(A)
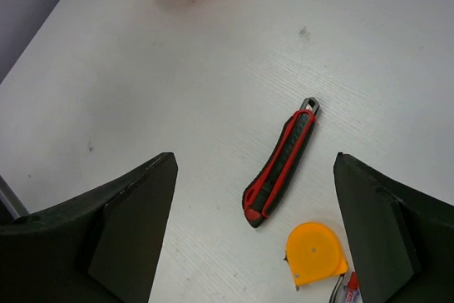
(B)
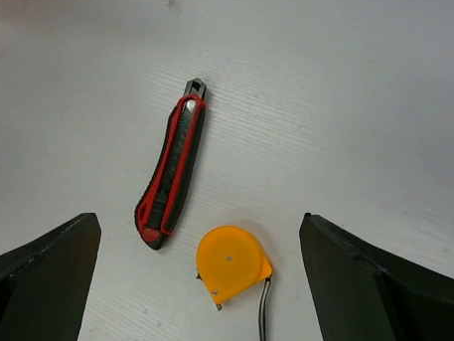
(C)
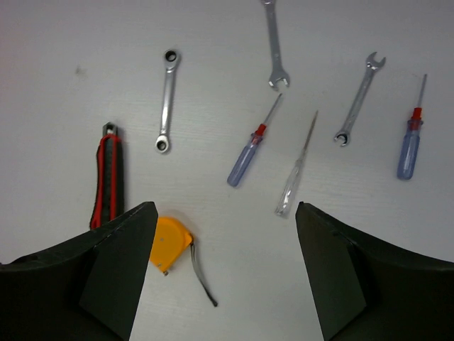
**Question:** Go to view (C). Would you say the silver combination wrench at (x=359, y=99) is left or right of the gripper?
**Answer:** right

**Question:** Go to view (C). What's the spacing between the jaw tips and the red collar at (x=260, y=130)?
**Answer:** 20.6 cm

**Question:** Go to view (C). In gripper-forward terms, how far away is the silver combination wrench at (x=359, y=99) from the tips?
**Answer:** 20.2 cm

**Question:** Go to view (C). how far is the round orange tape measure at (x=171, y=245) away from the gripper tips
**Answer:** 20.5 cm

